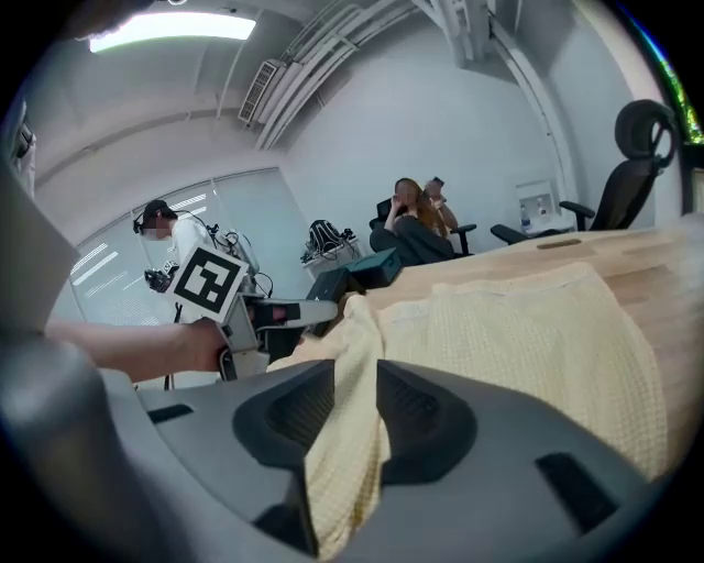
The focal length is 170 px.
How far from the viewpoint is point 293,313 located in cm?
18.2

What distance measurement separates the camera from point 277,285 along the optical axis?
2151 mm

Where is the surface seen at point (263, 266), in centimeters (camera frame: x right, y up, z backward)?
(-117.3, 15.9, -203.3)

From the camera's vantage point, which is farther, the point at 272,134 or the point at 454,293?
the point at 272,134

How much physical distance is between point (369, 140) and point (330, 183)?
0.754 meters

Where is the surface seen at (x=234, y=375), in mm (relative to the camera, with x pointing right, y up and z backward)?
(-130, -107, -145)

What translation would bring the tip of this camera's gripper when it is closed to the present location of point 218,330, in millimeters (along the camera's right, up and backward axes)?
(-133, -1, -35)

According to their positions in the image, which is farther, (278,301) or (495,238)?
(495,238)

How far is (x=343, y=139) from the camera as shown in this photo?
5.436 ft

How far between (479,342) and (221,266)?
0.947ft

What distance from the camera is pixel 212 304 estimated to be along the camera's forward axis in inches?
4.90

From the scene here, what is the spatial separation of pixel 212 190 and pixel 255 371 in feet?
8.195

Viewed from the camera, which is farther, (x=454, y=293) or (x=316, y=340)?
(x=316, y=340)

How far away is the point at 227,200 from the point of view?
1718 mm

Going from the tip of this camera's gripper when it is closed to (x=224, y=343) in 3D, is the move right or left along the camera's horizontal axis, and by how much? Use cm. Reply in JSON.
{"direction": "left", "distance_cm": 12.9}

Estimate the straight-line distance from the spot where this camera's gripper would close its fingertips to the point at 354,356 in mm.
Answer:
166

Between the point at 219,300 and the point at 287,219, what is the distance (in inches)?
99.61

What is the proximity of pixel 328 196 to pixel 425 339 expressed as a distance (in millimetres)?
2349

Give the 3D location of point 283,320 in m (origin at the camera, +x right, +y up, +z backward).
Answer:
(-0.078, -0.048, -0.177)

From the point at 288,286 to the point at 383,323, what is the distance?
7.166ft

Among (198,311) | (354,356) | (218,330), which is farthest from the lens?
(354,356)

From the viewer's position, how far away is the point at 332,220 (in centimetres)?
232.3

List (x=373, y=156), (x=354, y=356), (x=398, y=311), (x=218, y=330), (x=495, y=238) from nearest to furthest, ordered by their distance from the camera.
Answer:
1. (x=218, y=330)
2. (x=354, y=356)
3. (x=398, y=311)
4. (x=495, y=238)
5. (x=373, y=156)

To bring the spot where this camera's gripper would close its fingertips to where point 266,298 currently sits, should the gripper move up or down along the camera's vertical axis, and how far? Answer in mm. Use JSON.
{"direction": "up", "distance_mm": 31}

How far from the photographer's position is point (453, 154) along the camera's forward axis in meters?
1.170

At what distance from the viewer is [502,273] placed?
10.21 inches

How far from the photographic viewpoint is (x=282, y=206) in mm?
2272
